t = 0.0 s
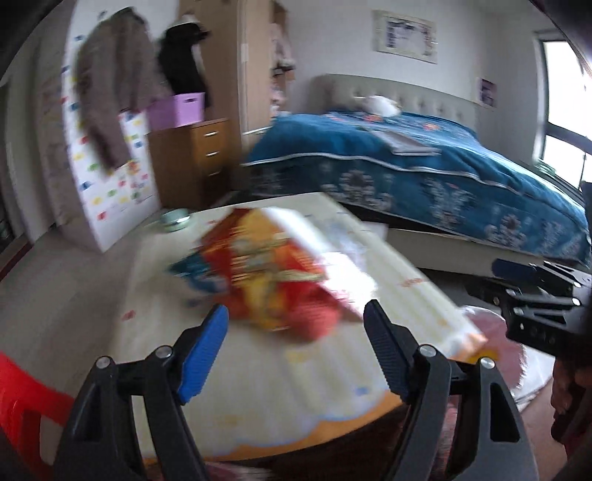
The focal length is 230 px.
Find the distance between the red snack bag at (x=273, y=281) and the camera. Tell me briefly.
The red snack bag at (x=273, y=281) sits about 21.3 centimeters away.

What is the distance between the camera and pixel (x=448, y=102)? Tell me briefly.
Depth: 167.1 centimeters.

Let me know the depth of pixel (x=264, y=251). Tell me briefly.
22.9 centimeters or so.

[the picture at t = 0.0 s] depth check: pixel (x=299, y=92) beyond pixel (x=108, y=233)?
yes

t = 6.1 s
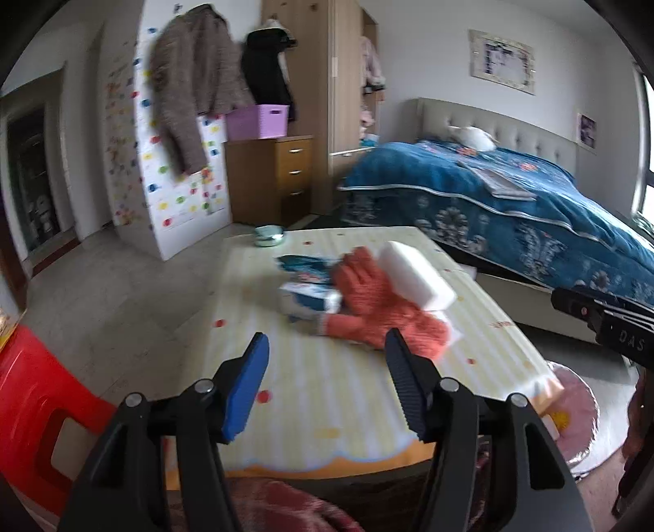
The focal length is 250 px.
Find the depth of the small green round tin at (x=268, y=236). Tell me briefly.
47.2 centimeters or so.

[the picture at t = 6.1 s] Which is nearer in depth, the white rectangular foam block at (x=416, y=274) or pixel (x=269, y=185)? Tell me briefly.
The white rectangular foam block at (x=416, y=274) is closest.

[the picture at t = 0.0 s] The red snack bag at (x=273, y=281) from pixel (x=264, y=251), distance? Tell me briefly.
About 3.3 centimeters apart.

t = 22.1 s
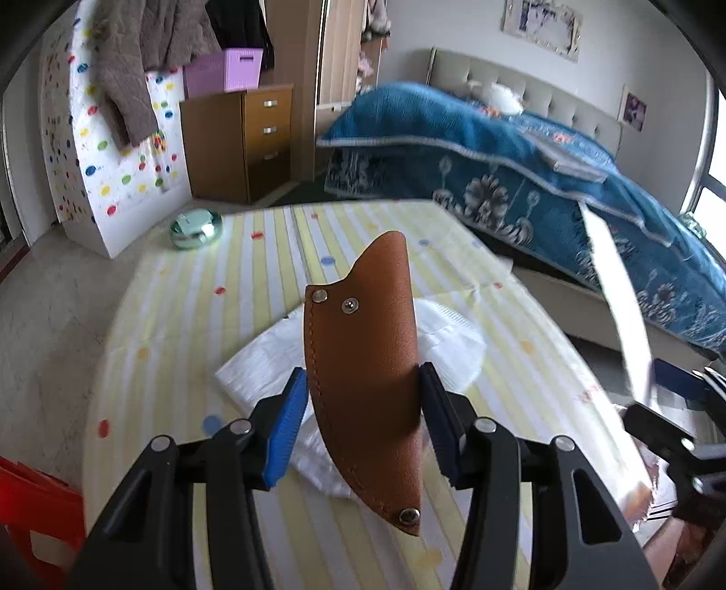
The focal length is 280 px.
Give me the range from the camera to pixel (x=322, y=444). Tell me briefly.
Roughly 14.2 centimeters from the viewpoint.

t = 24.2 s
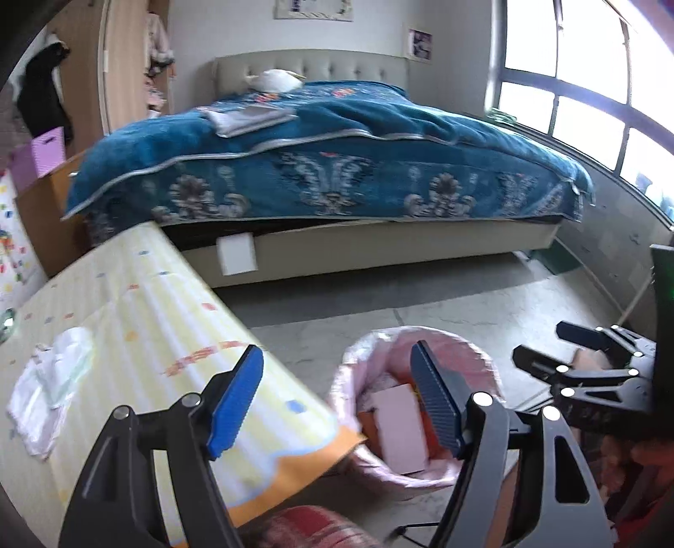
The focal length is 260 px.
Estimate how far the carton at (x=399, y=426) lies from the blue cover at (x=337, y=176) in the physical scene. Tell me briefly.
It comes to 48.9 centimeters.

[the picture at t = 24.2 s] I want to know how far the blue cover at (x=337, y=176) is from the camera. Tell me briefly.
The depth is 50.3 centimeters.

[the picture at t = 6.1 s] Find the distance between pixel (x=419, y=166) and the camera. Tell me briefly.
That's 56.8 centimeters.

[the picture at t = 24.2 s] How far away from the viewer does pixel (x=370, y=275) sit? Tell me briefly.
I'd estimate 91.5 centimeters.

